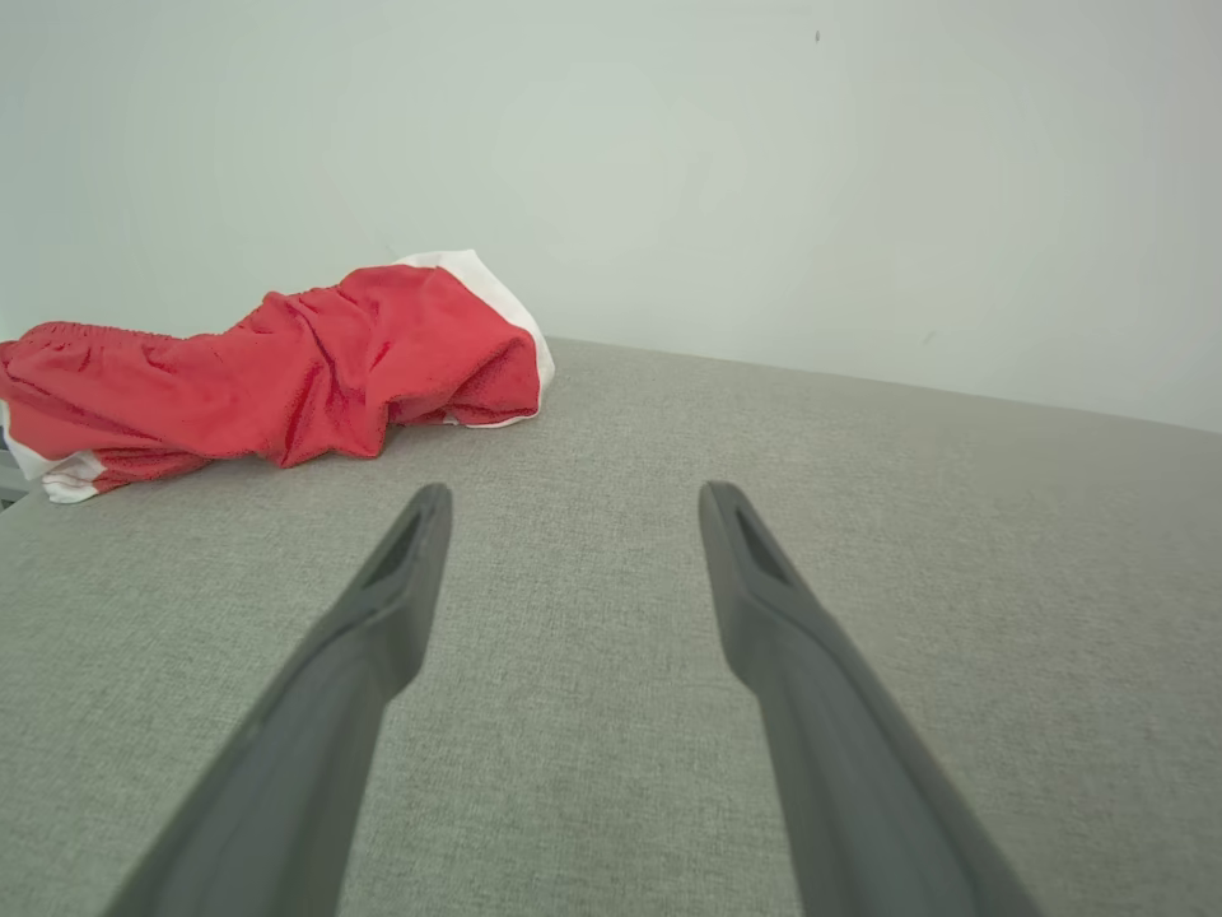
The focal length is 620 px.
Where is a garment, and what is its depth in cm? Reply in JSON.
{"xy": [276, 369], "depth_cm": 30.9}
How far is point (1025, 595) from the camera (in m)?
0.260
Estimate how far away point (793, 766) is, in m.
0.070
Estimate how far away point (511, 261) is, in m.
0.645
